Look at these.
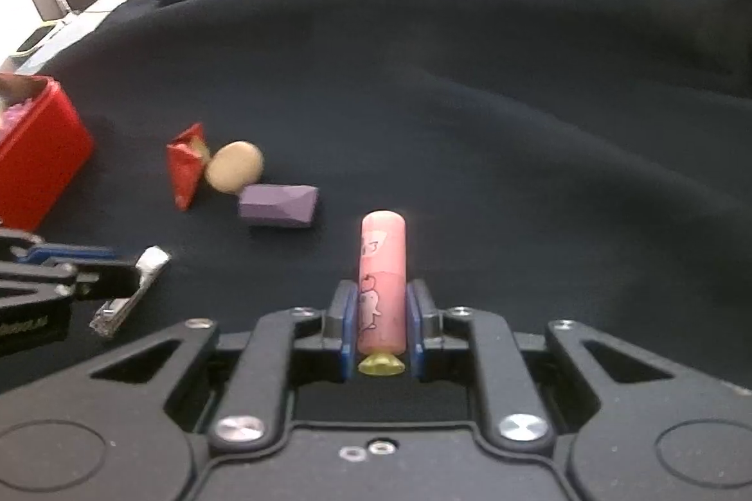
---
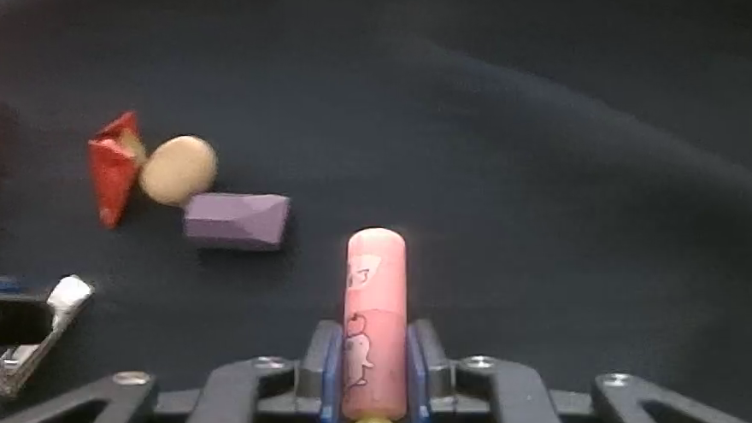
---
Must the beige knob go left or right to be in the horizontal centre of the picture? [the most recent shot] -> right
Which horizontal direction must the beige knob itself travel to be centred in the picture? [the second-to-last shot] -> right
